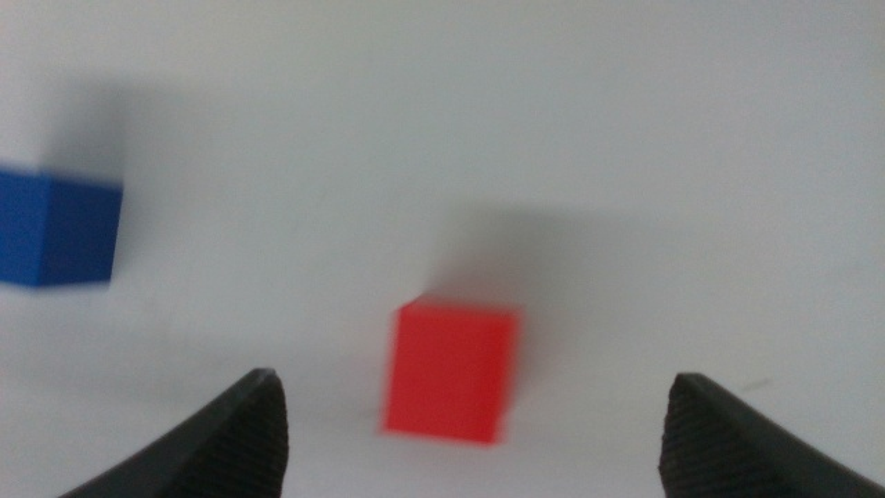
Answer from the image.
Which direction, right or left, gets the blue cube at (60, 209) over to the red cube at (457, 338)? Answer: right
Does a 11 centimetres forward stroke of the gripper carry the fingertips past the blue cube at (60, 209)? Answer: no
